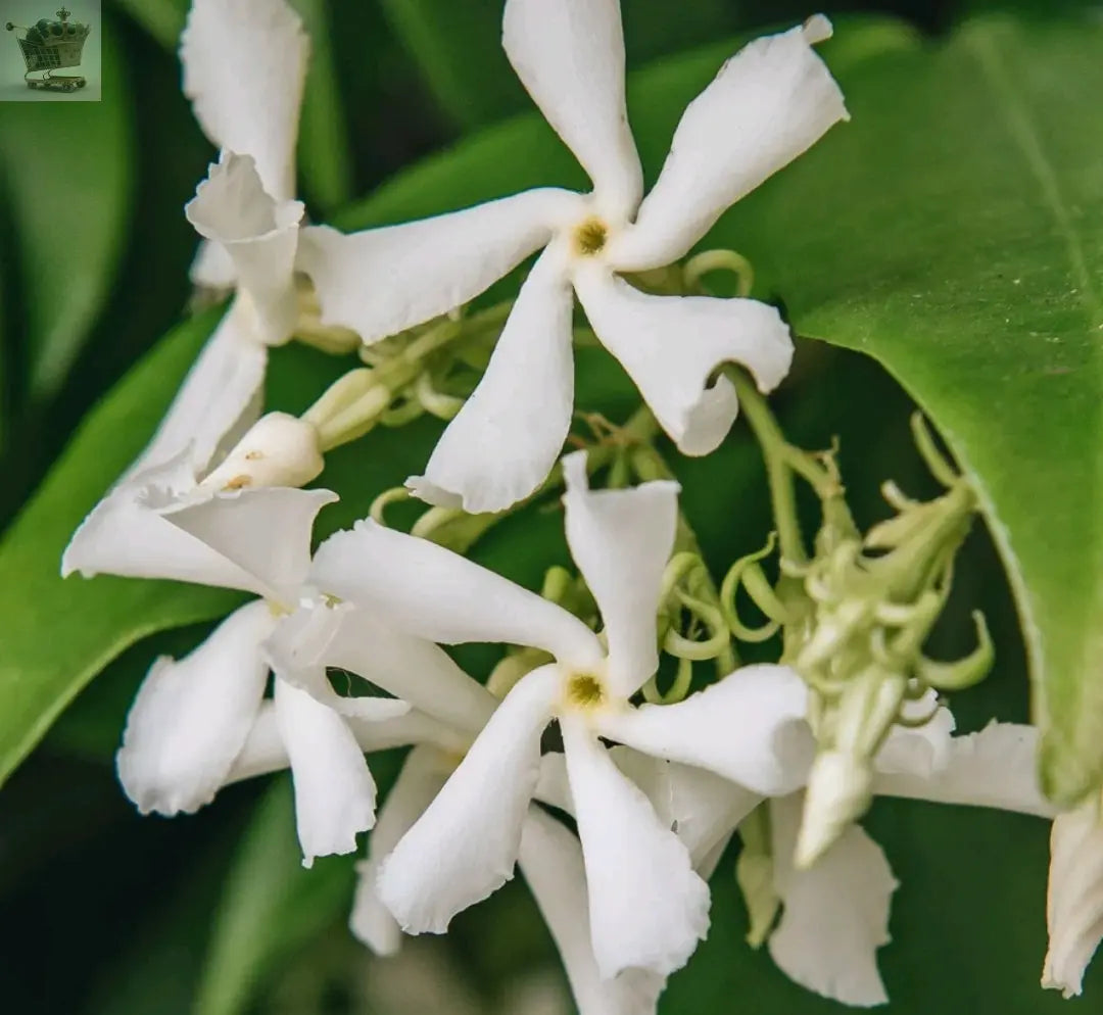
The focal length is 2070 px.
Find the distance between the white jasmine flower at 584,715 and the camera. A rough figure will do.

10 cm

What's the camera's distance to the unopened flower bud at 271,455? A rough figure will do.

10 cm

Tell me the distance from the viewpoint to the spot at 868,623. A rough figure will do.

9 cm

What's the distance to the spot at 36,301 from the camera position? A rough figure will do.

14 cm

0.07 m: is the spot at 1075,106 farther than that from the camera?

yes

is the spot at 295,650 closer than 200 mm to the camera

yes

